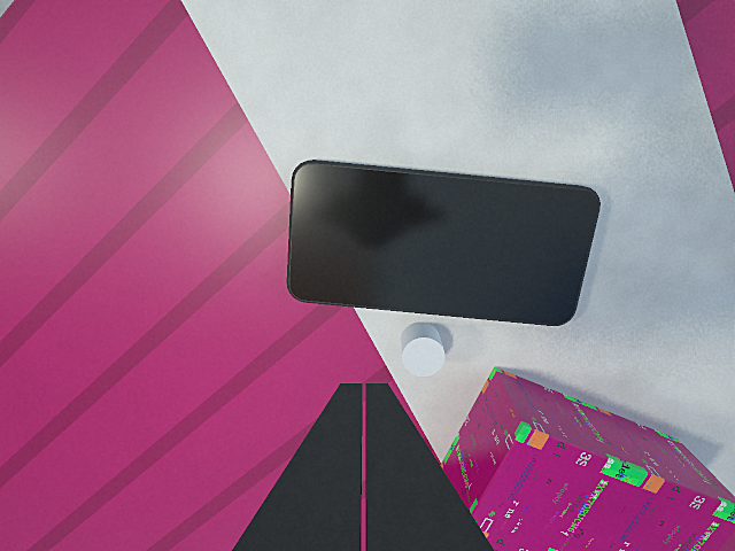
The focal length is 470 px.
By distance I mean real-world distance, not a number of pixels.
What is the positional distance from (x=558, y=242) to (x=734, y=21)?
5.03 inches

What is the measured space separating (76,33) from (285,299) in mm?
166

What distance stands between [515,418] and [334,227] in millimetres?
130

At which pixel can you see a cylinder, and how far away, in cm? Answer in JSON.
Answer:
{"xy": [422, 349], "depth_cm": 24.6}

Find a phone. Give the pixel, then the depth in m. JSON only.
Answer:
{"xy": [439, 242], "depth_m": 0.243}

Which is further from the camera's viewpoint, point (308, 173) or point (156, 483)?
point (156, 483)

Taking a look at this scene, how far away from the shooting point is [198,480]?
30.0 cm

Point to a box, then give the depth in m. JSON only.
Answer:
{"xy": [580, 476], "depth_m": 0.222}

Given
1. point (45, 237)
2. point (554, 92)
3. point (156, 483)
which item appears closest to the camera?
point (554, 92)

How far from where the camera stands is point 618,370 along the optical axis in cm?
27.0

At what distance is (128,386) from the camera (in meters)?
0.281

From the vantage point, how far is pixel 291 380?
278 millimetres

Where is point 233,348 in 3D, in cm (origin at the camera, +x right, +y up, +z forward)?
(-7.8, -4.3, 27.3)

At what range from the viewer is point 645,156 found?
23.6 cm

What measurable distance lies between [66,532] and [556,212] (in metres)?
0.370

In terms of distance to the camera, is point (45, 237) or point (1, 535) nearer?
point (45, 237)

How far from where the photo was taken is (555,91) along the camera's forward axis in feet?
0.750

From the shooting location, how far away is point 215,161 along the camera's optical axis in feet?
0.796

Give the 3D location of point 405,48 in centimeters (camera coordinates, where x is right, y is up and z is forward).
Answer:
(1.9, 10.9, 22.5)

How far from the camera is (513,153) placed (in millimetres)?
237
